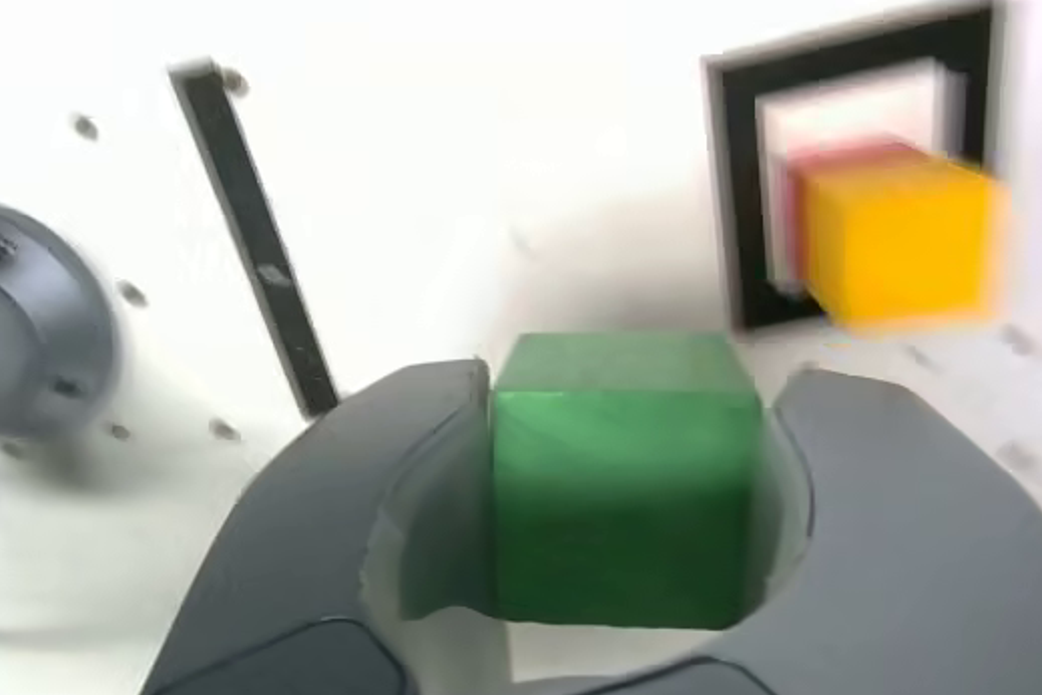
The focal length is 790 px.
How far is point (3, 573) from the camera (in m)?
0.418
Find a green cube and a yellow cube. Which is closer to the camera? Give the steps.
Green cube: pixel (625, 430), depth ≈ 10.5 cm
Yellow cube: pixel (896, 244), depth ≈ 22.8 cm
Depths: 10.5 < 22.8
Closer: green cube
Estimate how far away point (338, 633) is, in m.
0.074
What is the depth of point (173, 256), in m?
0.320
